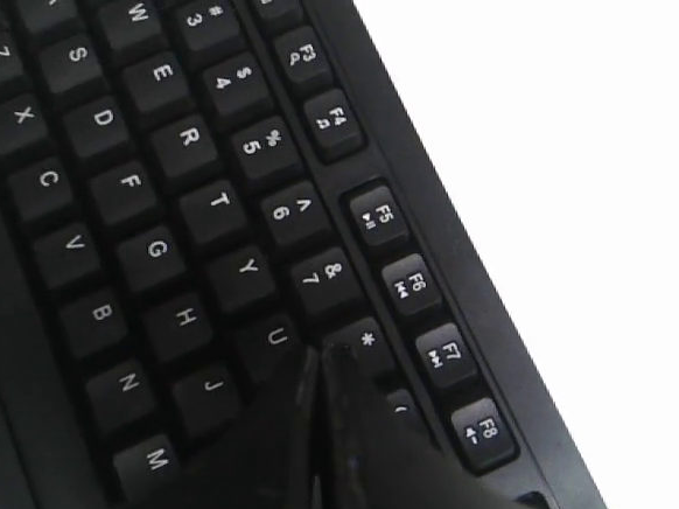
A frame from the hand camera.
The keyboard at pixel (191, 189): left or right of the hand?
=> Left
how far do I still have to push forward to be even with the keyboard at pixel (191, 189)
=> 46 mm
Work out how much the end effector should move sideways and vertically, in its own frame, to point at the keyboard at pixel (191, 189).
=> Left by 32 mm, up by 37 mm
